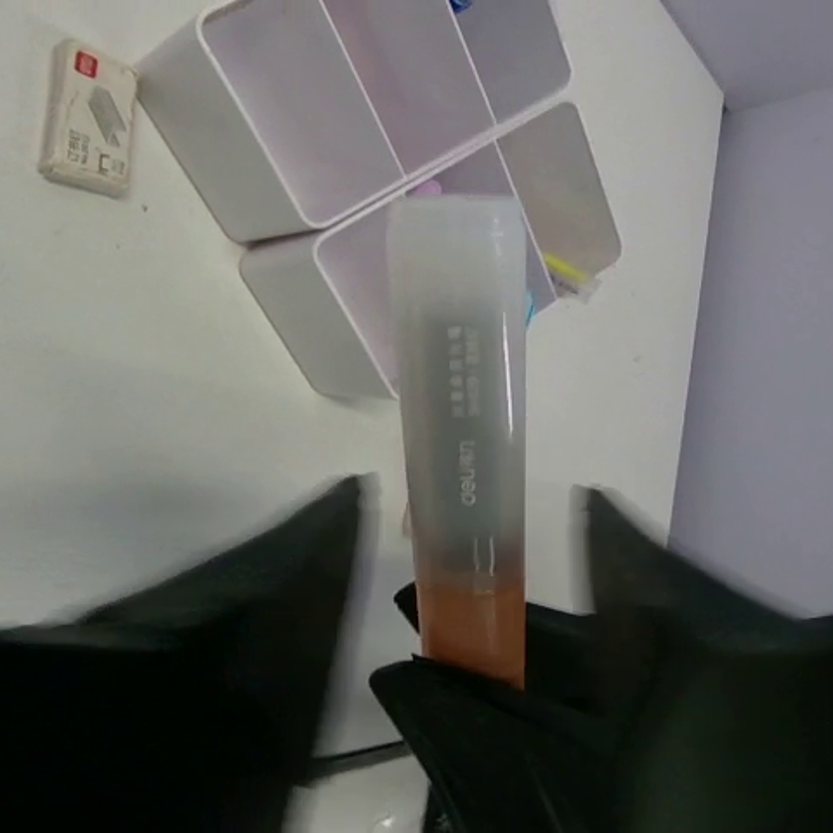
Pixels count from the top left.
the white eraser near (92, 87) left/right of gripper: left
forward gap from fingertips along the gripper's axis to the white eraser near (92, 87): 8.2 in
